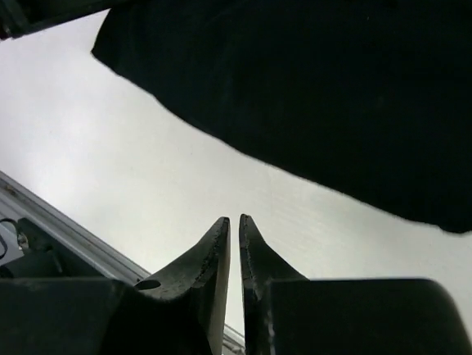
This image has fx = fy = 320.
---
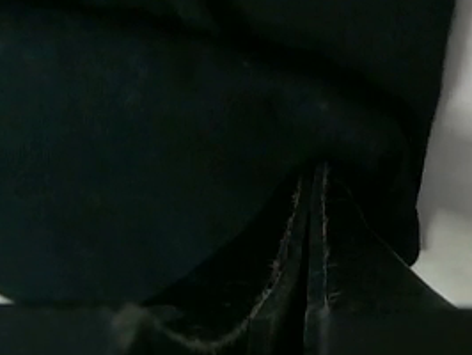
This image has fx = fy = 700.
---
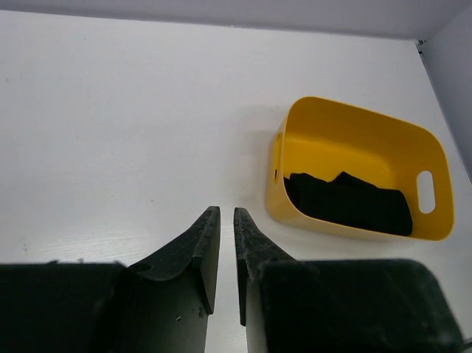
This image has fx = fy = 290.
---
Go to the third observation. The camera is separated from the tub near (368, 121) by 0.518 m.
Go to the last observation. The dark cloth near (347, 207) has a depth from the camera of 0.513 m.
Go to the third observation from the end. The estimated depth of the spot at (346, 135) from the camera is 0.175 m.
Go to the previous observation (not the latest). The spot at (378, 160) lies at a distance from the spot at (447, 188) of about 0.016 m.
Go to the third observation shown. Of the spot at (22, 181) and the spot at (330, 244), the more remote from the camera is the spot at (330, 244).
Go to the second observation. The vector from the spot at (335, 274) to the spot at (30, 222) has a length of 0.149 m.
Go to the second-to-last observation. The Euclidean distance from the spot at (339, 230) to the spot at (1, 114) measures 0.124 m.
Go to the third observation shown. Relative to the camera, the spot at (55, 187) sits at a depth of 0.431 m.
